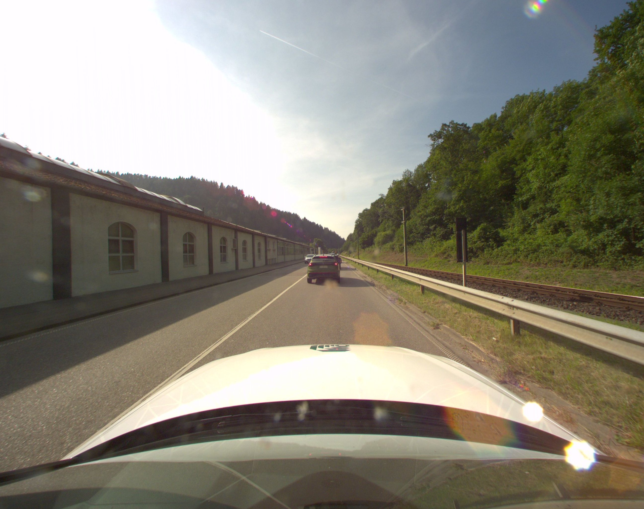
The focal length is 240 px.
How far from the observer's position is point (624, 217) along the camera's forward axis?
13.4 meters

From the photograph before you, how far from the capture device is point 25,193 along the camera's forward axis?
7343 mm

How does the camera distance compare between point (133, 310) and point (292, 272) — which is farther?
point (292, 272)

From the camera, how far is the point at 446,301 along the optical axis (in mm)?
6434

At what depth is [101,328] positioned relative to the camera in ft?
16.8

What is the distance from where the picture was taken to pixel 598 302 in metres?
6.63

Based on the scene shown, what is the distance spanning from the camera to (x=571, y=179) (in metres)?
16.6

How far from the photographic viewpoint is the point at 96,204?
9498 mm

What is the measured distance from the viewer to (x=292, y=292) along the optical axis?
9805 millimetres

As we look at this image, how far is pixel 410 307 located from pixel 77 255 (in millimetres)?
11677

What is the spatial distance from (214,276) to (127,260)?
654 centimetres

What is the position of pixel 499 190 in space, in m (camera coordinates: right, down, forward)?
(23.19, -8.25, 32.26)

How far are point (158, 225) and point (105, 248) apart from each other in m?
3.24

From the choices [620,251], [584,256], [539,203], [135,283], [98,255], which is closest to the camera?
[98,255]

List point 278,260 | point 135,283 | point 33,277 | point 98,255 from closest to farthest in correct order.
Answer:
point 33,277 → point 98,255 → point 135,283 → point 278,260

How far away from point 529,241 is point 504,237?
6.41ft

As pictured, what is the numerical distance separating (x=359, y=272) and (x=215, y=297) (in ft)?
42.4

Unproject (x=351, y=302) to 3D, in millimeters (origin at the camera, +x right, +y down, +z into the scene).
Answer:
(785, 1537, 7553)

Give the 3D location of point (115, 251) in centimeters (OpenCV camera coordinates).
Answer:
(-919, -6, 1051)

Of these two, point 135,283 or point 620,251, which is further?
point 620,251

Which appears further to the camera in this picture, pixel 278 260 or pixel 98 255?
pixel 278 260

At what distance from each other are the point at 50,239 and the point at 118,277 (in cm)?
292

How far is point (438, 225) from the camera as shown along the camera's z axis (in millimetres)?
39696
